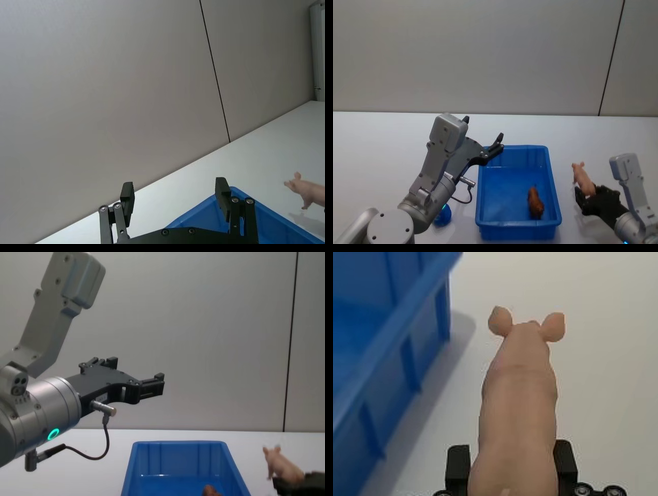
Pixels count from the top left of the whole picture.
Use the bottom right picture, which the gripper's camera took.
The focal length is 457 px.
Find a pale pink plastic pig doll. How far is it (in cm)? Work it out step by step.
Location: (519, 393)
Edges: (479, 424), (555, 432)
Apparent span = sqrt((555 - 479)**2 + (432 - 424)**2) = 76 px
True span ~ 2.7 cm
Depth = focal length * true span / apparent span = 457 * 2.7 / 76 = 16.2 cm
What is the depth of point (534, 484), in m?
0.147
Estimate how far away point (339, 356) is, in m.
0.292
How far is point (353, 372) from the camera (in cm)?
19.3
